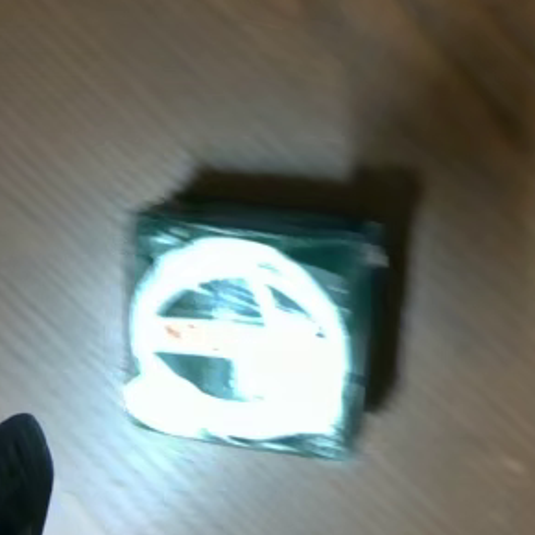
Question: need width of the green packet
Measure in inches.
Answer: 2.5

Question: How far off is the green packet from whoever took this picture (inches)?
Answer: 5.9

